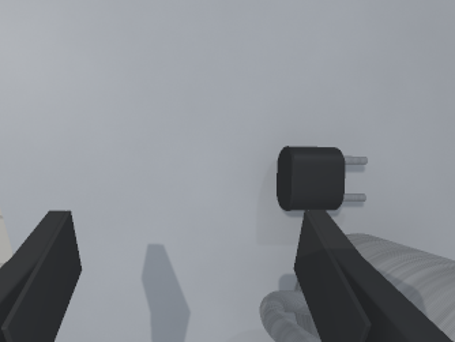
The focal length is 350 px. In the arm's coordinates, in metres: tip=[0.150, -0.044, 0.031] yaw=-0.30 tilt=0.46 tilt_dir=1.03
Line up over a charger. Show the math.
Charger: pixel (314, 179)
Spot straight below the gripper: (172, 213)
Offset right in the image ≈ 0.065 m
Offset up in the image ≈ 0.018 m
Image right, in the arm's axes = (cos(yaw), sin(yaw)) = (cos(-0.30), sin(-0.30)) = (0.955, -0.296)
Image up, in the arm's axes = (-sin(yaw), cos(yaw)) = (0.296, 0.955)
Move = offset right * image right + offset up * image up = 0.065 * (0.955, -0.296) + 0.018 * (0.296, 0.955) = (0.067, -0.002) m
Goal = tip + move = (0.150, -0.044) + (0.067, -0.002) = (0.217, -0.046) m
Distance to move = sqrt(0.067^2 + (-0.002)^2) = 0.067 m
Lined up before moving (within 0.02 m)? 0.067 >= 0.02, so no
